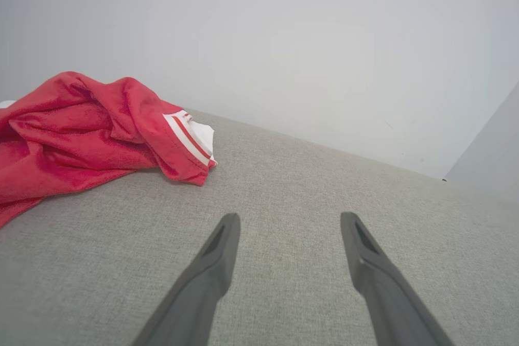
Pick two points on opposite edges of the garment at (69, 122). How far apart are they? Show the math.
Real size ≈ 10.8 cm
Opposite edges: (56, 75), (88, 188)
Apparent size = √((88 − 56)² + (188 − 75)²) = 117 px
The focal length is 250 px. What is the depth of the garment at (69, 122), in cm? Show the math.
Distance from the camera = focal length × real size / apparent size = 250 × 10.8 / 117 = 23.1 cm
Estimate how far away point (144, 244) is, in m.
0.204
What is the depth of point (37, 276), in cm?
16.5
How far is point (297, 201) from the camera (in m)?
0.295
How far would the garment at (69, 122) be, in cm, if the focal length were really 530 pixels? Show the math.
Distance from the camera = focal length × real size / apparent size = 530 × 10.8 / 117 = 48.9 cm
